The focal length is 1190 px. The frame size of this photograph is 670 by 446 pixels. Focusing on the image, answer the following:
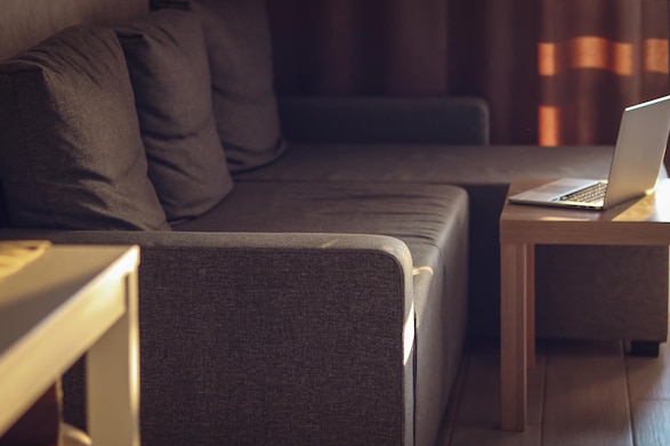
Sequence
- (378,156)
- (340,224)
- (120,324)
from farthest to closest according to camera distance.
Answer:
(378,156) > (340,224) > (120,324)

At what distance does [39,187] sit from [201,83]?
872mm

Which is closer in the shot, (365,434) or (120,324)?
(120,324)

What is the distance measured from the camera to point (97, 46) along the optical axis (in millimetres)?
2521

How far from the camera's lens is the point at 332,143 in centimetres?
394

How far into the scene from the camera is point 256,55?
3.65 metres

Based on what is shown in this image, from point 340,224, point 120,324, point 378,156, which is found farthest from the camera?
point 378,156

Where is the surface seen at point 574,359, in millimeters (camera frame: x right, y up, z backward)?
(616, -352, -3053)

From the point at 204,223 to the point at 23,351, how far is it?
1755mm

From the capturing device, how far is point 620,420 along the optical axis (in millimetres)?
2612

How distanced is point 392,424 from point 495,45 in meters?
2.40

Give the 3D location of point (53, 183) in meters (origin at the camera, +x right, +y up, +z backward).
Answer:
(-0.53, 0.08, -2.24)

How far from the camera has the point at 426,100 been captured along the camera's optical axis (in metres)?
3.92

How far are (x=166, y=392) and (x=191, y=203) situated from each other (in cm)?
79

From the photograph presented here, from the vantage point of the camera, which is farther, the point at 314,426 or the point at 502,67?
the point at 502,67

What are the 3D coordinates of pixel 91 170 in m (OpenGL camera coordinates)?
(-0.46, 0.10, -2.27)

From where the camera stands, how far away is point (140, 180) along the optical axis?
2499mm

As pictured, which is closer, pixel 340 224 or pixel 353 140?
pixel 340 224

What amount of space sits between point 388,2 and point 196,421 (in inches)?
96.2

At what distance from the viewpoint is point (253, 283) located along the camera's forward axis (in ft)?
6.64

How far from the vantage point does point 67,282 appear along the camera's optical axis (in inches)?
47.0

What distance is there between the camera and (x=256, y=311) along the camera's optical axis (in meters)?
2.04

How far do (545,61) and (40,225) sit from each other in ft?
7.73
